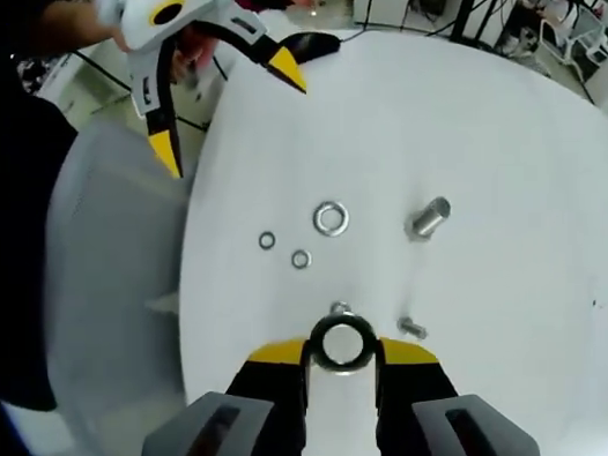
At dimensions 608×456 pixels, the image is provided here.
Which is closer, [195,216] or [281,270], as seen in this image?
[281,270]

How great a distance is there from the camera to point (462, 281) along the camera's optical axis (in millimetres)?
209

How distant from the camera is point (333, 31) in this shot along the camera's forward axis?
0.33m

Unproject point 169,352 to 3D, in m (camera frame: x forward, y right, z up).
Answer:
(0.241, -0.171, -0.149)

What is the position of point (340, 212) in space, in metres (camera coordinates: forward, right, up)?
(0.248, 0.037, 0.015)

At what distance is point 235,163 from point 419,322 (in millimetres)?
271

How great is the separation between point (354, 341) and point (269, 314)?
0.09m

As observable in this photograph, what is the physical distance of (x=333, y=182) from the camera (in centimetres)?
25.7

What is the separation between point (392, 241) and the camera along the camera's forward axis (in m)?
0.23

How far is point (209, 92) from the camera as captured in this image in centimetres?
34.6

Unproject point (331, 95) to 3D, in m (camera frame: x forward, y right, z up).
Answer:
(0.290, 0.032, 0.176)

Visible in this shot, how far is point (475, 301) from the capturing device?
0.20 metres

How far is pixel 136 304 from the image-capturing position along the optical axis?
0.23 m

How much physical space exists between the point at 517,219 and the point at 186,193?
41.6cm

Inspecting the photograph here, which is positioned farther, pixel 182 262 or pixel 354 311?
pixel 182 262

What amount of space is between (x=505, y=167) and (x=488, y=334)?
0.21 m

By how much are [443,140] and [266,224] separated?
0.763 ft

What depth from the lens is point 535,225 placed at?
0.20 m

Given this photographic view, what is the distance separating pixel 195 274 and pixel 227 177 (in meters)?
0.12

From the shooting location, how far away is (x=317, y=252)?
9.51 inches
